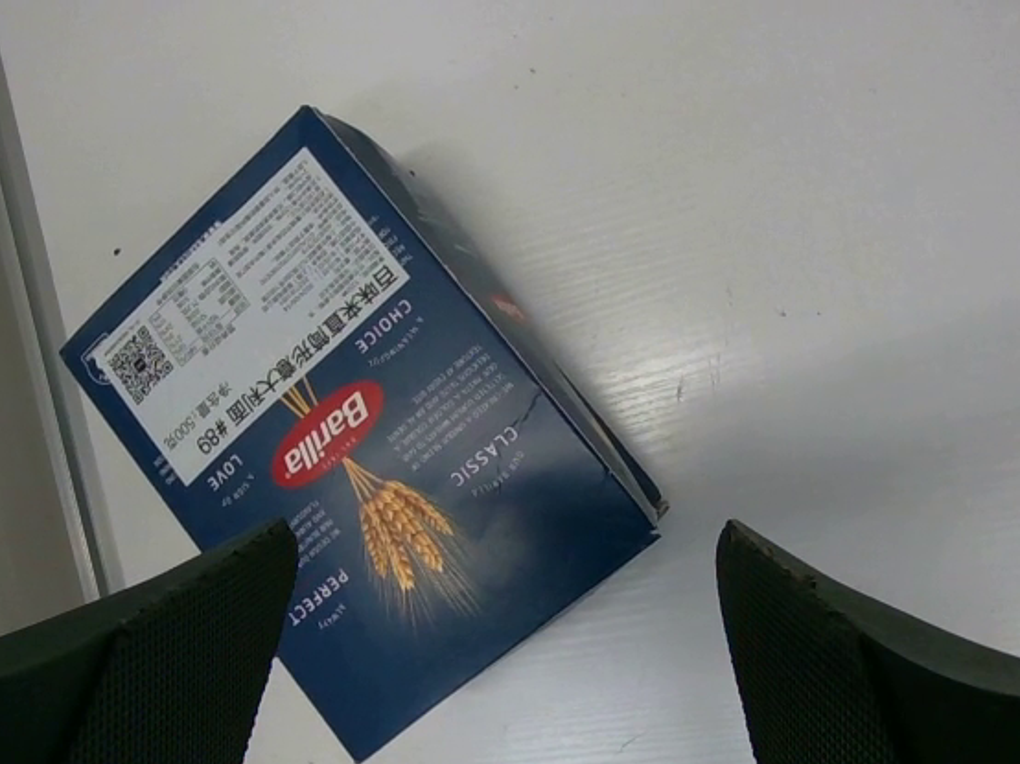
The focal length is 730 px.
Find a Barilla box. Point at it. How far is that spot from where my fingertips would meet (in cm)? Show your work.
Where the fingertips would meet: pixel (500, 529), depth ≈ 14.9 cm
Barilla box: pixel (315, 363), depth ≈ 25.0 cm
Forward = object depth − fingertip depth = 25.0 − 14.9 = 10.1 cm
Right of the fingertips ≈ -6.8 cm
Down from the fingertips ≈ -4.6 cm
Total distance = √(forward² + right² + down²) = √(10.1² + (-6.8)² + (-4.6)²) = 13.0 cm
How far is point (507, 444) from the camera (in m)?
0.24
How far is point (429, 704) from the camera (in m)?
0.25
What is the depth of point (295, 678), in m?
0.26
